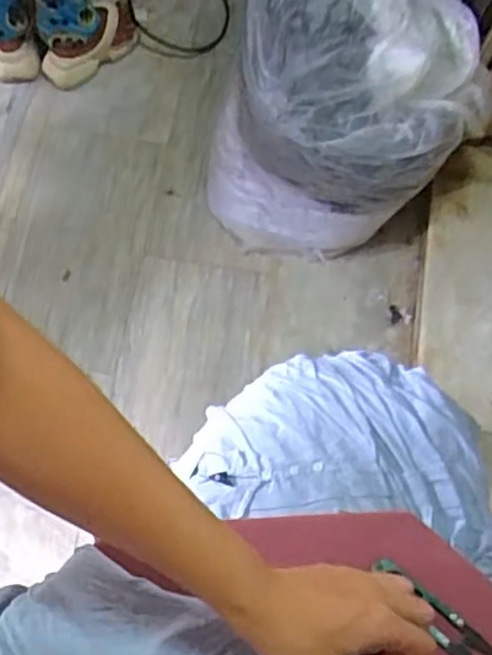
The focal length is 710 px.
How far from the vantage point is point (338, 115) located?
4.497 ft

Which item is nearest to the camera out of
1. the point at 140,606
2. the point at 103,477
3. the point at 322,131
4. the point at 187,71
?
the point at 103,477

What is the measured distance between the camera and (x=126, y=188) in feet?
5.17

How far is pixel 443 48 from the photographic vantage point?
57.91 inches

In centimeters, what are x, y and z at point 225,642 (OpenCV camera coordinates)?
(-1.4, 21.8, 47.6)

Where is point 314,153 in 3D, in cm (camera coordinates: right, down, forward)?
(11.5, -30.2, 133.6)

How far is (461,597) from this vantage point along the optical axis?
506mm

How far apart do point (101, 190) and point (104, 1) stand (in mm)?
429

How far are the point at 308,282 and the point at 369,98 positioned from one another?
0.38 meters

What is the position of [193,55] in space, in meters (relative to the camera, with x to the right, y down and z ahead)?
(-0.136, -0.650, 1.813)

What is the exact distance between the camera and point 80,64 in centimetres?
175.5

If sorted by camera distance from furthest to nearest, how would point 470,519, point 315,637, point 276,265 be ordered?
1. point 276,265
2. point 470,519
3. point 315,637

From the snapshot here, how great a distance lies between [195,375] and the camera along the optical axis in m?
1.55

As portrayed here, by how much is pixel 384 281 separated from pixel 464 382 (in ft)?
0.90

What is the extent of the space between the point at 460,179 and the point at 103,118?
84.1cm

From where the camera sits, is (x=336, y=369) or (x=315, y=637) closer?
(x=315, y=637)

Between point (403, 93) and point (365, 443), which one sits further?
point (403, 93)

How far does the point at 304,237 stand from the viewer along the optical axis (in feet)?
5.15

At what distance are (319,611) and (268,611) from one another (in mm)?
36

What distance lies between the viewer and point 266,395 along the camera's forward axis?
2.989 ft

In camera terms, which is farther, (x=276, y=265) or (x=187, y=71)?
(x=187, y=71)

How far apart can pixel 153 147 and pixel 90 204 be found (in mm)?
202

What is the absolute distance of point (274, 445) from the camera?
0.83 m
